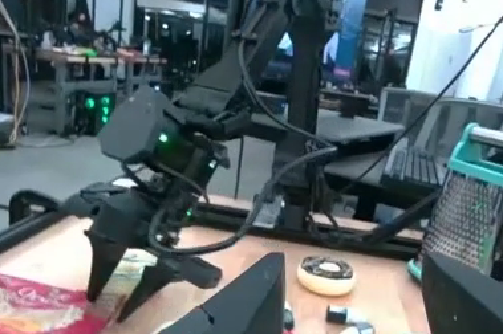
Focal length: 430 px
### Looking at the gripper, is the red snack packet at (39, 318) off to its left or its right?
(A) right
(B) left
B

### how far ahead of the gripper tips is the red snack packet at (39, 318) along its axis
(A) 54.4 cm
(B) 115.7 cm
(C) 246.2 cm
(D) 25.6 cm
D

